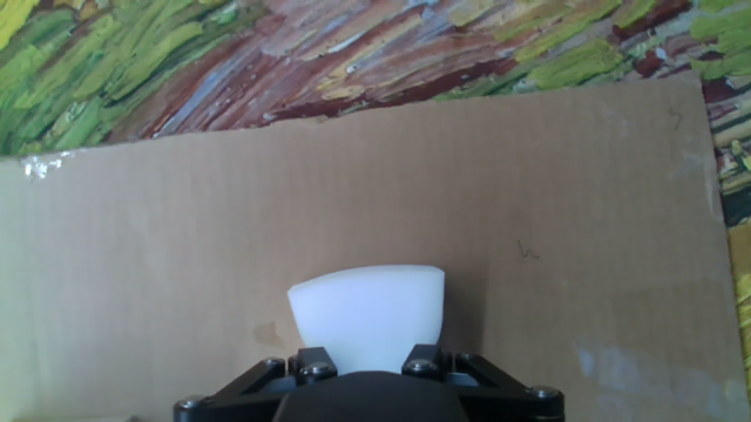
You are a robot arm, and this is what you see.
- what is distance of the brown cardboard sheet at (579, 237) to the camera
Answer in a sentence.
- In camera coordinates, the brown cardboard sheet at (579, 237) has a depth of 273 mm.
